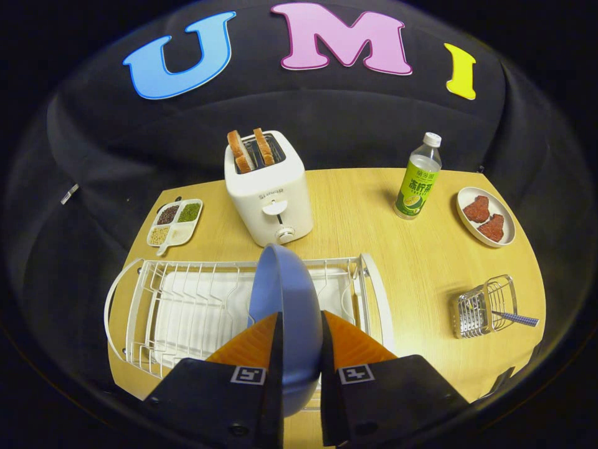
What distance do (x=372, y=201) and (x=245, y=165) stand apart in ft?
0.994

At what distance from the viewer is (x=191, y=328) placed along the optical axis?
27.9 centimetres

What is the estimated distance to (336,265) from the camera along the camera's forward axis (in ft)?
1.144

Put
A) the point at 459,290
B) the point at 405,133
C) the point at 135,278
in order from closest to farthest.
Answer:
1. the point at 459,290
2. the point at 135,278
3. the point at 405,133

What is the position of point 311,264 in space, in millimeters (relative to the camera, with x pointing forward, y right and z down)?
(352, 22, 81)

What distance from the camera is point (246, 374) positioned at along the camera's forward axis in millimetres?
59

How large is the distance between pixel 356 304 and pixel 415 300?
0.111 metres

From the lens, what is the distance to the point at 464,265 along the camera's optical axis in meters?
0.311

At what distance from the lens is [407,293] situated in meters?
0.305

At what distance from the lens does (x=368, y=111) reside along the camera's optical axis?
1.485 feet

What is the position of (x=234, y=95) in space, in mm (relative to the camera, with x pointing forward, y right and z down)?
(385, -159, -364)

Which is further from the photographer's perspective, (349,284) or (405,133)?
(405,133)

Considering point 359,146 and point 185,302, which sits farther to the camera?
point 359,146

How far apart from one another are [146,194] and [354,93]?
2.592ft

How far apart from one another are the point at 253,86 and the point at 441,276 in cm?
62.9

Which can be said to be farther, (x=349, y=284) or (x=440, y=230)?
(x=440, y=230)

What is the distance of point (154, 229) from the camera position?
447 millimetres

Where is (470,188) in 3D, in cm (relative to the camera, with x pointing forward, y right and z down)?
(41.6, 48.4, -12.7)

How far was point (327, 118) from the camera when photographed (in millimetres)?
469

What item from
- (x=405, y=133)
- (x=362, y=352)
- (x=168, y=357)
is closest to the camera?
(x=362, y=352)

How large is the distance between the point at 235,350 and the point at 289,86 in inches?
21.55

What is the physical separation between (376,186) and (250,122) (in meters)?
0.380

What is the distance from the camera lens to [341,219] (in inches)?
17.06
